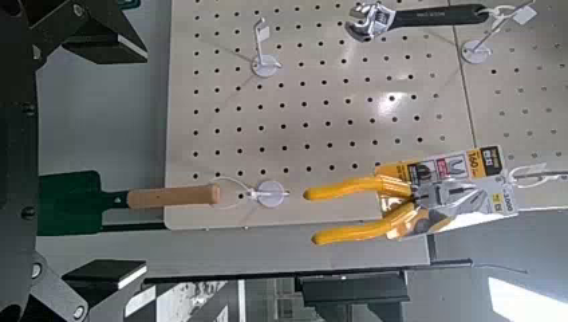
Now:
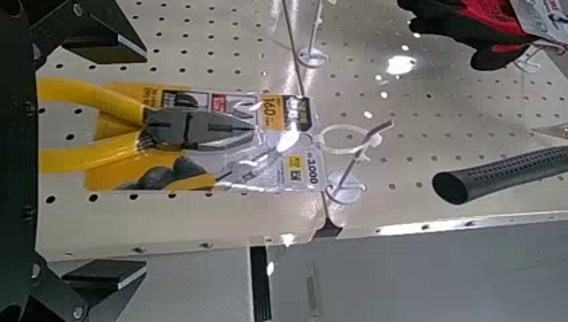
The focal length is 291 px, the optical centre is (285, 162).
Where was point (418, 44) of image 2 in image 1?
out of view
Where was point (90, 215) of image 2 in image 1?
[335, 201]
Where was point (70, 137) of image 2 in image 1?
[305, 145]
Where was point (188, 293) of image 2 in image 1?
[389, 243]
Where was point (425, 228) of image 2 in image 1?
[561, 209]
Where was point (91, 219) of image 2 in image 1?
[336, 204]
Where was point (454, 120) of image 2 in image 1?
out of view
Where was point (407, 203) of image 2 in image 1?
[551, 192]
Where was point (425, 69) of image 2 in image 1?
out of view
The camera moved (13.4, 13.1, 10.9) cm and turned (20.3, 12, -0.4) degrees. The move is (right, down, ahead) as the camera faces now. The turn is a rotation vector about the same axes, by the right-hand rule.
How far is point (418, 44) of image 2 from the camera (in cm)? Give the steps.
Same point in image 1: out of view, so can't triangulate
Depth by eye ≈ 40.2 cm
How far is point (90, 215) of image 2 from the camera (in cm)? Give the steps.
Same point in image 1: (335, 201)
Lens distortion: small
Without the rotation = (335, 201) rotated by (-20.3, -12, 0.4) degrees = (274, 315)
Disparity in x = 274 - 90 = 184 px
Pixels from centre = 274 - 285 = -11 px
Depth = (focal length · move right - pixels from centre · move ahead) / disparity = (291 · 13.4 - (-11) · 10.9) / 184 = (3899.4 - (-119.9)) / 184 = 4019.3 / 184 = 21.8 cm
